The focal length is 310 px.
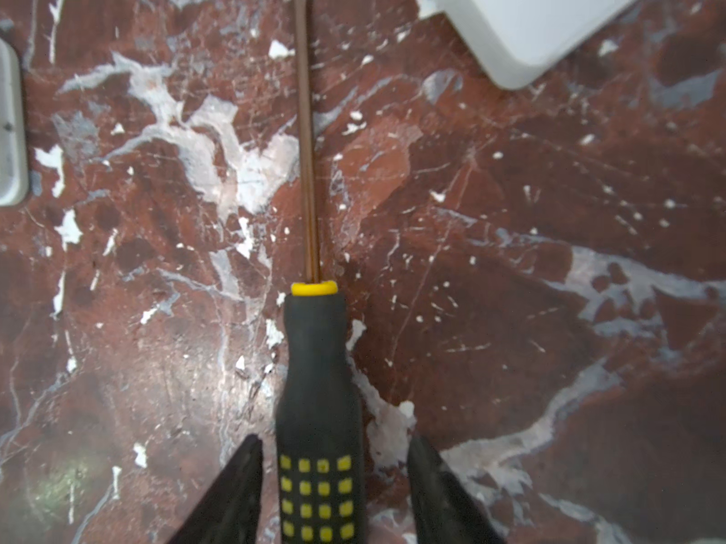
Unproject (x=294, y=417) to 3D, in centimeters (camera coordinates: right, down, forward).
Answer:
(-1.9, 3.7, 8.2)

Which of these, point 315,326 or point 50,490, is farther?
point 50,490

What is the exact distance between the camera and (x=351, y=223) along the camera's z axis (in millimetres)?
101

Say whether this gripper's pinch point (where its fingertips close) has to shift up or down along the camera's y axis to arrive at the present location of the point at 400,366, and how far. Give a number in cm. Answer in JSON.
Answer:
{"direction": "up", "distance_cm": 2.1}

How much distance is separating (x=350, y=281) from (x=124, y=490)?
0.114m

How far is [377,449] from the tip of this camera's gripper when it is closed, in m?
0.021

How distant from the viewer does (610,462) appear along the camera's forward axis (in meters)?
0.107

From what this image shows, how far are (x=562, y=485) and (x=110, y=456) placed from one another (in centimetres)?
16.0

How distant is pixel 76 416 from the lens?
105 millimetres

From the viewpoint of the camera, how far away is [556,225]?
0.102 m

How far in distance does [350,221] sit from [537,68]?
2.42 inches

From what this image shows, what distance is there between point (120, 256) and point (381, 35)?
0.369 ft

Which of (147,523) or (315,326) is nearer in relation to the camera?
(315,326)

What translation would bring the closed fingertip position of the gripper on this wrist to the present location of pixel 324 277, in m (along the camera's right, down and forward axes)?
(-0.002, -0.049, 0.009)

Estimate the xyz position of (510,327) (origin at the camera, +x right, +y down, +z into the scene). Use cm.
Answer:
(4.6, 1.7, 10.4)

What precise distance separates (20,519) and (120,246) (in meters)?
0.112

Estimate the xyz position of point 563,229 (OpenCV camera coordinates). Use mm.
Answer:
(61, -12, 102)

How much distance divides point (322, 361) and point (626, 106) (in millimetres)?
114

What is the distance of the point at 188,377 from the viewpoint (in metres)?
0.104

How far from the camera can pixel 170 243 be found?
10.1cm

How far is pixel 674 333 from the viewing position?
0.342ft

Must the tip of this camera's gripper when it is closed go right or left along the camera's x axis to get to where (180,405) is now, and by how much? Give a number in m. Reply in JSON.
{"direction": "left", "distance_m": 0.055}

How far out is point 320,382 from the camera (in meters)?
0.084

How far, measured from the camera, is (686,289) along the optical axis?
103mm
